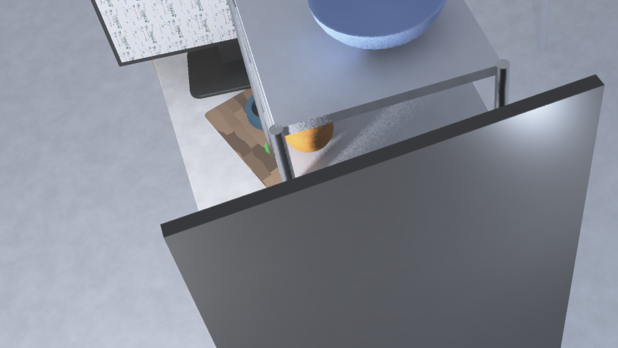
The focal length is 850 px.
closer one (the monitor @ (177,34), the spot at pixel (431,342))	The spot at pixel (431,342)
camera-nearest of the spot at pixel (467,50) and the spot at pixel (27,222)	The spot at pixel (467,50)
the monitor @ (177,34) to the spot at pixel (431,342) dist	3.0 ft
